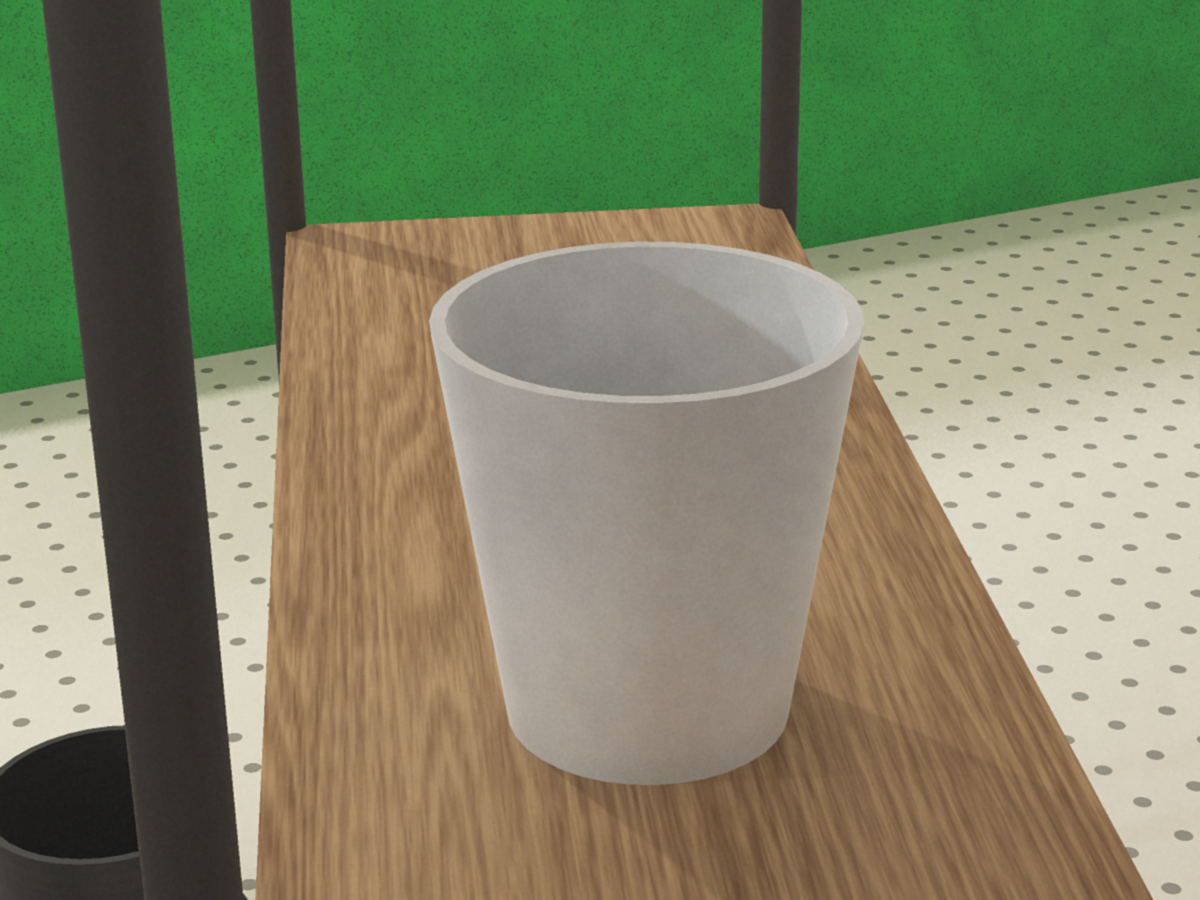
Along the camera's viewing axis, pixel (425,569) is 53.7cm out.
Pixel (954,499) sits 120.8cm from the camera.
The cup seen at (647,498) is at a depth of 41.8cm.
From the lens, pixel (90,759) is about 85.7cm away.
Along the camera's viewing axis, pixel (1089,380) is 134.6cm out.
Out of pixel (97,786) and pixel (741,667), closest to the camera is pixel (741,667).
The straight-line distance between pixel (89,853) and the cup seen at (647,498) is 51.6cm.
The camera sees pixel (89,853) at a depth of 87.2cm.
